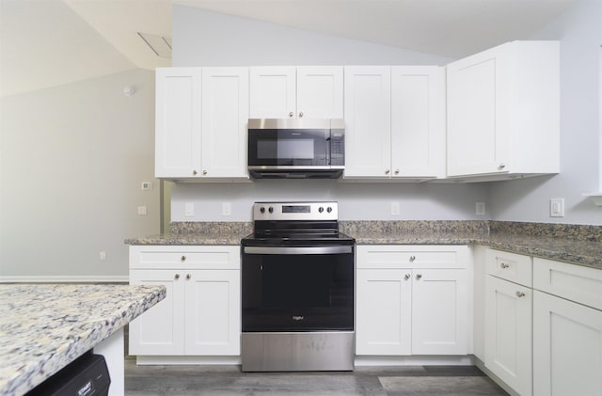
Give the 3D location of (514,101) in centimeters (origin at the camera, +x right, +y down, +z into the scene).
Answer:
(140, -63, 182)

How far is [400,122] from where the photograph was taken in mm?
2127

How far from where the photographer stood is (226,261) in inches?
74.7

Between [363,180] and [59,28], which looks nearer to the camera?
[363,180]

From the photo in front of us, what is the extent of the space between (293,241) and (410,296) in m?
0.88

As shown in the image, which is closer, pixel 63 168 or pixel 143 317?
pixel 143 317

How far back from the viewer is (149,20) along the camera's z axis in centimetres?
275

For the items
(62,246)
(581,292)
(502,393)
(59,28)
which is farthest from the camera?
(62,246)

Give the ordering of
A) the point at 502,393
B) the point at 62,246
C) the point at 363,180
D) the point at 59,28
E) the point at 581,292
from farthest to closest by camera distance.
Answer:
the point at 62,246, the point at 59,28, the point at 363,180, the point at 502,393, the point at 581,292

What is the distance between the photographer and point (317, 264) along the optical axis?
6.12 feet

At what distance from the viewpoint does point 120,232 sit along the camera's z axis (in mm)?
4016

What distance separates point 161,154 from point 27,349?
194 cm

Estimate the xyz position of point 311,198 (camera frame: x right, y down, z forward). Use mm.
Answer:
(95, 8, 2438)

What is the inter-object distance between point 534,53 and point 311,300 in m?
2.19

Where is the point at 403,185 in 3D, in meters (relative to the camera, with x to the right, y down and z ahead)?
(0.90, -0.11, 2.45)

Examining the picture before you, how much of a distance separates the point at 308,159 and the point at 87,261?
3.85 metres

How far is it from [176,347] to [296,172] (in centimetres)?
148

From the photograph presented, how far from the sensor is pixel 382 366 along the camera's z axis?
196 centimetres

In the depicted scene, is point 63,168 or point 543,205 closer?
point 543,205

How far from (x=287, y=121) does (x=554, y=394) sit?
6.93ft

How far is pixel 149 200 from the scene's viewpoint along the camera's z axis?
4.04 m

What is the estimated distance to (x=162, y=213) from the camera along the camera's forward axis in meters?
4.05

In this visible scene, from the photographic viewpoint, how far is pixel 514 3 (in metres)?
1.79
